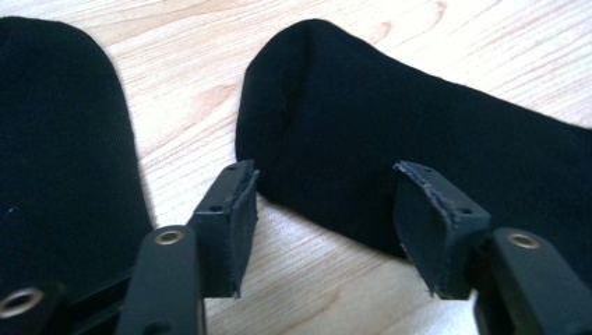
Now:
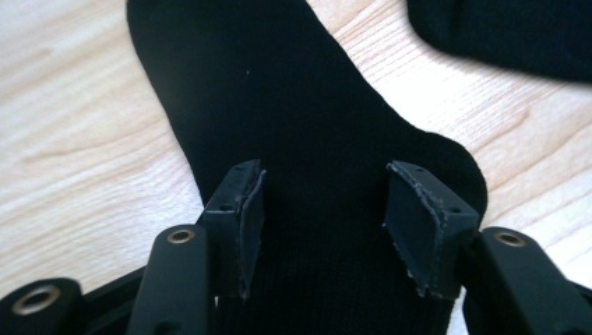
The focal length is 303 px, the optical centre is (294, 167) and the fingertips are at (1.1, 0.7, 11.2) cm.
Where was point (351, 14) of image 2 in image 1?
[176, 131]
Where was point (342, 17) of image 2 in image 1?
[165, 134]
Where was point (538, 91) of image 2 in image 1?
[357, 264]
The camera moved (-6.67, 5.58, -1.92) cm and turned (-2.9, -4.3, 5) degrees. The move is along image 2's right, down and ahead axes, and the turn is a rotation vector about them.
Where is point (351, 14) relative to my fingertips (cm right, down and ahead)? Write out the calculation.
Same point in image 1: (176, 131)
Lens distortion: small
Without the rotation = (176, 131) rotated by (2.9, 4.3, -5) degrees = (198, 126)
Parallax in x = 198 - 351 = -153 px
Pixels from centre = 198 - 294 = -96 px
Depth = (focal length * move right - pixels from centre * move ahead) / parallax = (303 * (-6.67) - (-96) * (-1.92)) / (-153) = (-2021.01 - 184.32) / (-153) = -2205.33 / (-153) = 14.4 cm
Right of the camera = (x - centre x) * depth / focal length = (351 - 294) * 14.4 / 303 = 2.7 cm
Down from the camera = (y - centre y) * depth / focal length = (14 - 167) * 14.4 / 303 = -7.3 cm
Offset = (right, down, depth) - fingertips = (2.7, -7.3, 14.4) - (1.1, 0.7, 11.2) = (1.6, -8.0, 3.2) cm
Between the fingers? no
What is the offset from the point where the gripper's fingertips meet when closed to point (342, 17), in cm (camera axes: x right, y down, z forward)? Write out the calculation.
Same point in image 1: (165, 134)
Lens distortion: small
Without the rotation = (165, 134) rotated by (2.9, 4.3, -5) degrees = (187, 130)
Parallax in x = 187 - 342 = -155 px
Pixels from centre = 187 - 294 = -107 px
Depth = (focal length * move right - pixels from centre * move ahead) / parallax = (303 * (-6.67) - (-107) * (-1.92)) / (-155) = (-2021.01 - 205.44) / (-155) = -2226.45 / (-155) = 14.4 cm
Right of the camera = (x - centre x) * depth / focal length = (342 - 294) * 14.4 / 303 = 2.3 cm
Down from the camera = (y - centre y) * depth / focal length = (17 - 167) * 14.4 / 303 = -7.1 cm
Offset = (right, down, depth) - fingertips = (2.3, -7.1, 14.4) - (1.1, 0.7, 11.2) = (1.2, -7.8, 3.2) cm
Between the fingers? no
